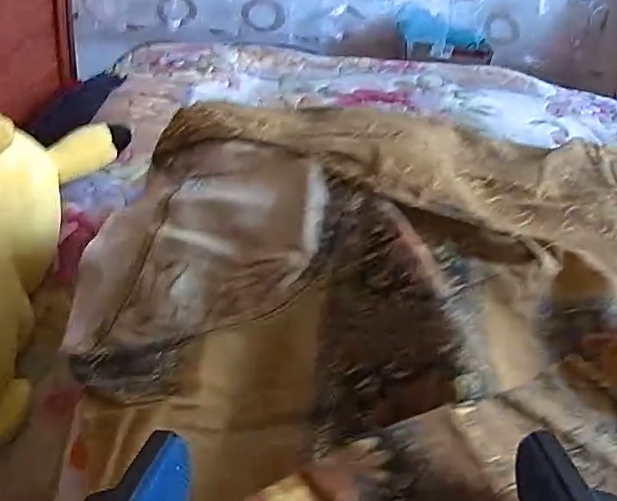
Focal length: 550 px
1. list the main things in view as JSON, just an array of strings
["plush toy", "golden-brown patterned cloth", "floral bedding", "patterned curtain or wall covering", "gripper fingers"]
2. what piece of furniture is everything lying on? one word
Bed
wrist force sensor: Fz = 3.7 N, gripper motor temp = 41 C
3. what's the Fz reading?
3.7 N
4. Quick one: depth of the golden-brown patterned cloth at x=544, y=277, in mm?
About 285mm.
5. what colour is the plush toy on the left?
It's yellow, with a black tip.
